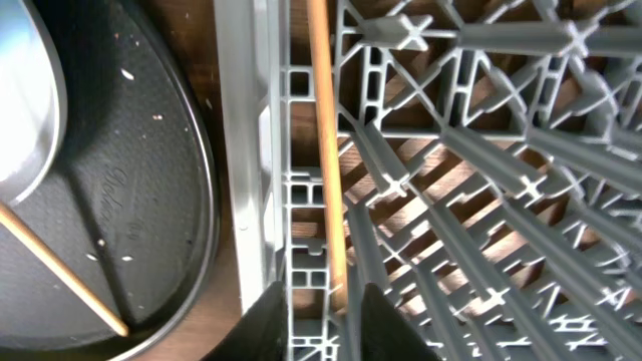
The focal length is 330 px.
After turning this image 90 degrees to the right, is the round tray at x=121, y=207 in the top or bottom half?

top

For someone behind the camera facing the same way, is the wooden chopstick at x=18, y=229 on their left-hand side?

yes

